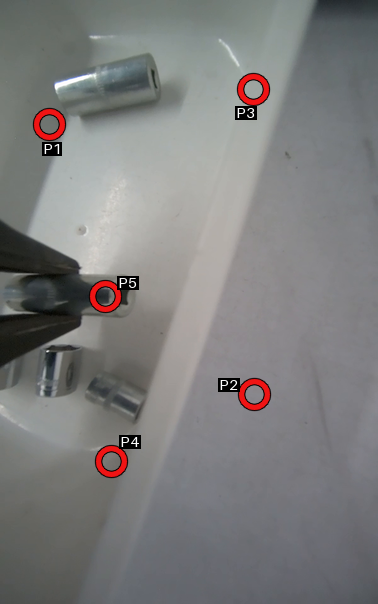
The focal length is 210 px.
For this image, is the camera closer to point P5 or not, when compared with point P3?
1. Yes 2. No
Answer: 1
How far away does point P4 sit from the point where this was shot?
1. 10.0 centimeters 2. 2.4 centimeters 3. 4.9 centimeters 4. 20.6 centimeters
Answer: 1
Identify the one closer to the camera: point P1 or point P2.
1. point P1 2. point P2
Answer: 2
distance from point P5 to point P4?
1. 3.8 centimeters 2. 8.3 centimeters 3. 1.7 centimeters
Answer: 2
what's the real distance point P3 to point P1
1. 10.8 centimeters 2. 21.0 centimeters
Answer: 1
